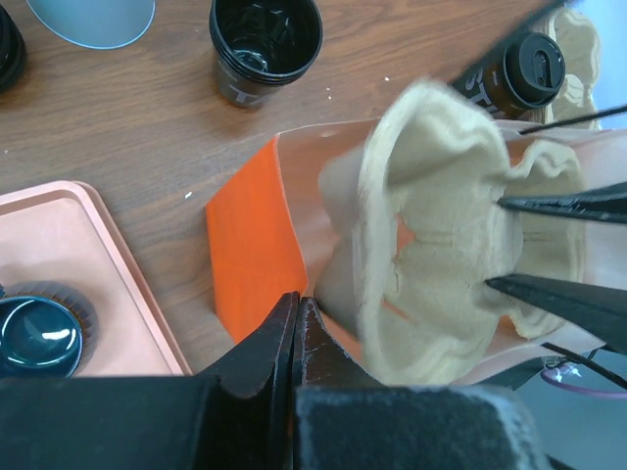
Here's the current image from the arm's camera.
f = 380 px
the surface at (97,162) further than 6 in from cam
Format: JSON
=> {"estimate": true}
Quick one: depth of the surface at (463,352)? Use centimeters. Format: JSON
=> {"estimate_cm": 15.3}
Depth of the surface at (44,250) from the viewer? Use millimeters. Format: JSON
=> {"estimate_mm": 314}
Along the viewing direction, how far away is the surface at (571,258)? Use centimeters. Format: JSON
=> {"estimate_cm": 22.0}
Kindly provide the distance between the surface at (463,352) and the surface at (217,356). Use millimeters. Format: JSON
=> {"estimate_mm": 288}
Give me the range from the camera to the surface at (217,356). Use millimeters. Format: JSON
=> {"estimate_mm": 380}
